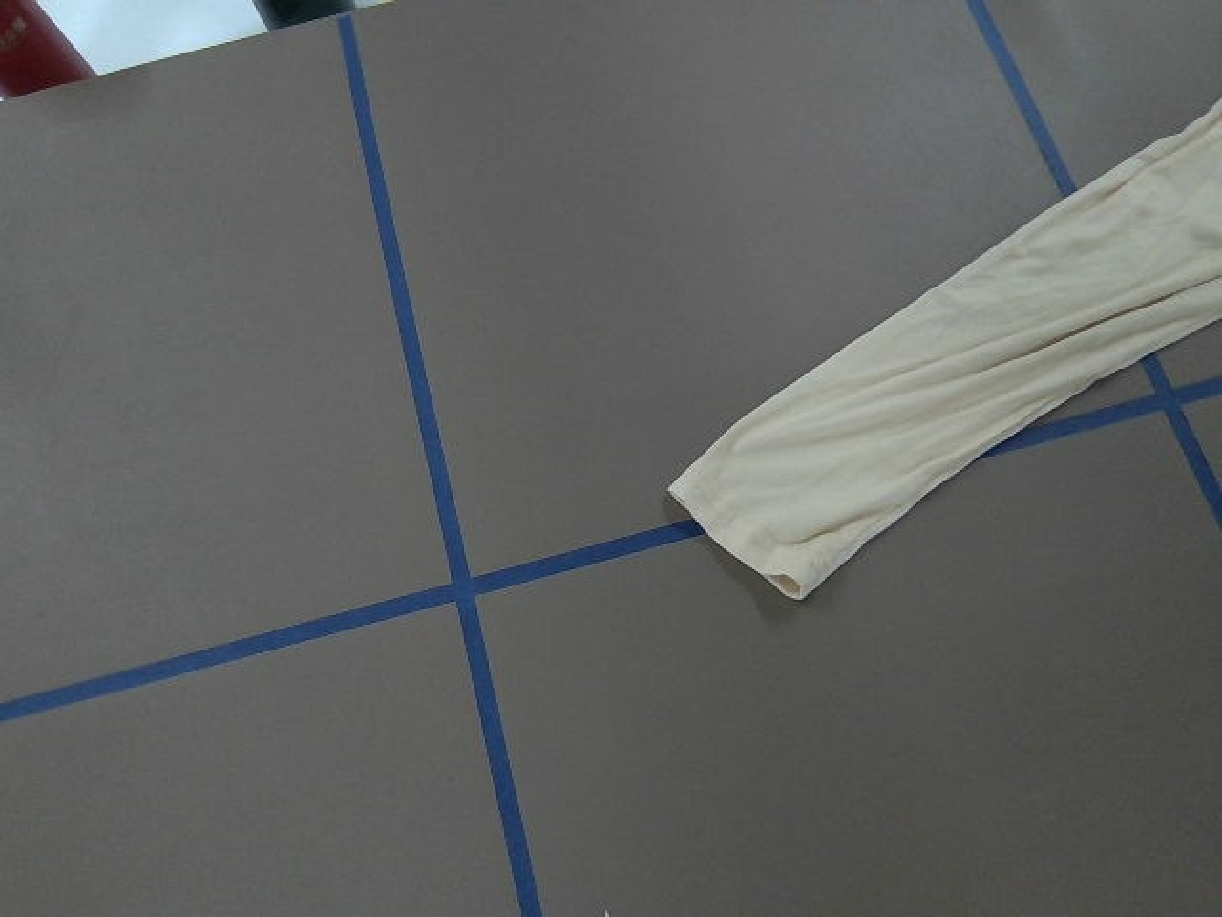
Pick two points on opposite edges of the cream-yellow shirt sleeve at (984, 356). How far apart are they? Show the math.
Actual size: about 9.1 cm
Edge pixels: (939, 288), (1028, 421)
Size in pixels = sqrt((1028 - 939)^2 + (421 - 288)^2) = 160 px
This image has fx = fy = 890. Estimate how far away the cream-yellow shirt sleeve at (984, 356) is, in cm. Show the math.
Depth = focal length * actual size / size in pixels = 890 * 9.1 / 160 = 50.6 cm
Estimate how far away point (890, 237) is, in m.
0.528
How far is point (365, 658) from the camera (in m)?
0.472
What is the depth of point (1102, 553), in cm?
47.0
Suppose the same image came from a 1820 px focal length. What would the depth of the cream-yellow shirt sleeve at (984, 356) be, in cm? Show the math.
Depth = focal length * actual size / size in pixels = 1820 * 9.1 / 160 = 103.5 cm
